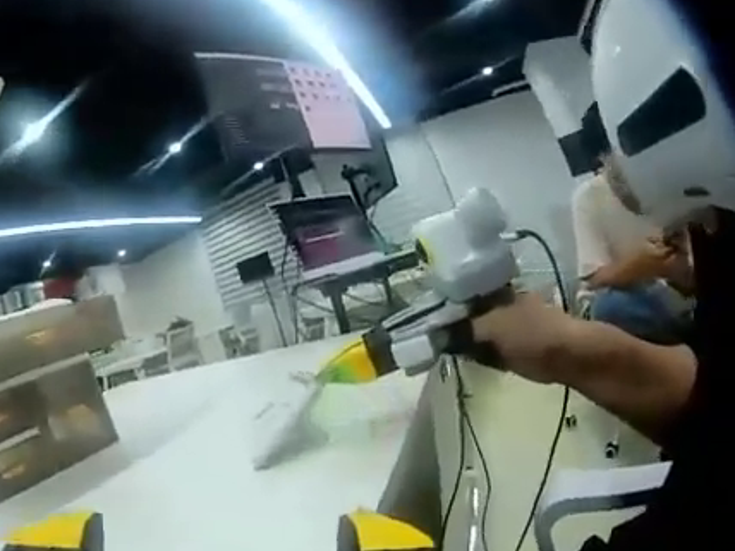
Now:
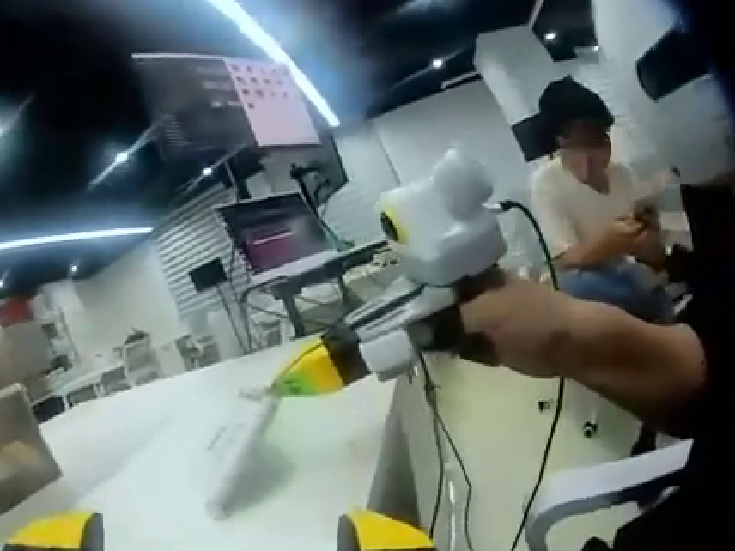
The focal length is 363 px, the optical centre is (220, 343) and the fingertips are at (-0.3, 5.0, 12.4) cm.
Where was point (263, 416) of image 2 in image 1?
[308, 399]
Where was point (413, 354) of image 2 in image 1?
[433, 355]
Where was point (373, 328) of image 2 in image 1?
[403, 332]
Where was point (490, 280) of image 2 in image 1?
[500, 299]
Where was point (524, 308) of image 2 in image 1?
[526, 324]
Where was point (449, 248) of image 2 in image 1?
[464, 272]
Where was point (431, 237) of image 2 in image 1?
[451, 262]
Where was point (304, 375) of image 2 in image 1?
[346, 366]
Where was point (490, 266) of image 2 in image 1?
[502, 287]
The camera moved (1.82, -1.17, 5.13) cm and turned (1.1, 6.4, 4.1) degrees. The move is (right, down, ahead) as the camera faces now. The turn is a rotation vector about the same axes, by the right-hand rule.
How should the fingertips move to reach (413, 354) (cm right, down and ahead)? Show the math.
In image 1: (433, 355)
Lens distortion: too large to triangulate
Depth by eye ≈ 18.6 cm
Right of the camera ≈ 11.0 cm
Down from the camera ≈ 0.6 cm
From the fingertips = (right, down, depth) − fingertips = (11.0, 0.6, 18.6) − (-0.3, 5.0, 12.4) = (11.3, -4.4, 6.2) cm
Between the fingers? no
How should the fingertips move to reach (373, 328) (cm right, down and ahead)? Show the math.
In image 1: (403, 332)
Lens distortion: too large to triangulate
Depth by eye ≈ 20.1 cm
Right of the camera ≈ 9.1 cm
Down from the camera ≈ -0.9 cm
From the fingertips = (right, down, depth) − fingertips = (9.1, -0.9, 20.1) − (-0.3, 5.0, 12.4) = (9.4, -5.9, 7.7) cm
Between the fingers? no
